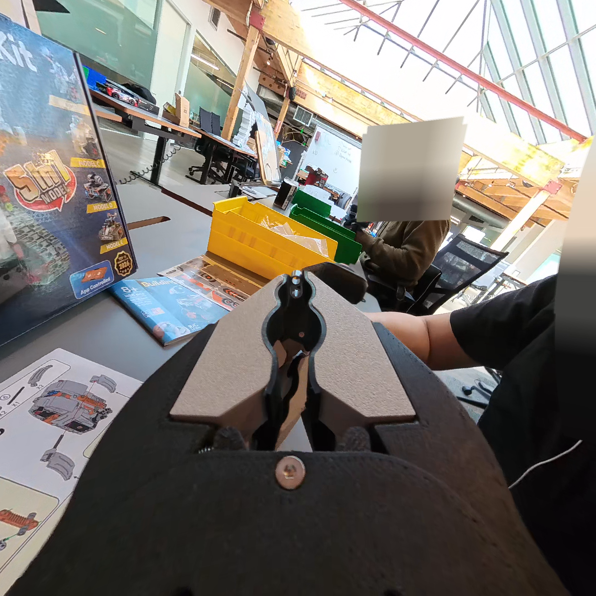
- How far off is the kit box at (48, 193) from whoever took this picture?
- Estimated at 0.217 m.
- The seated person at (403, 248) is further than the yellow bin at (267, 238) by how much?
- That's about 0.590 m.
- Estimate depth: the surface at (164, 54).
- It's about 4.835 m away.
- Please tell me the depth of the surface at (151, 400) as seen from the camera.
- Estimated at 0.068 m.
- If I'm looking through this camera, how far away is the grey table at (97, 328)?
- Looks like 0.264 m.
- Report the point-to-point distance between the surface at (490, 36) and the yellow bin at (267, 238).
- 7.443 m or so.
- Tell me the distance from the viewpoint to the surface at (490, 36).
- I'd estimate 4.745 m.
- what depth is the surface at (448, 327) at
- 0.405 m from the camera.
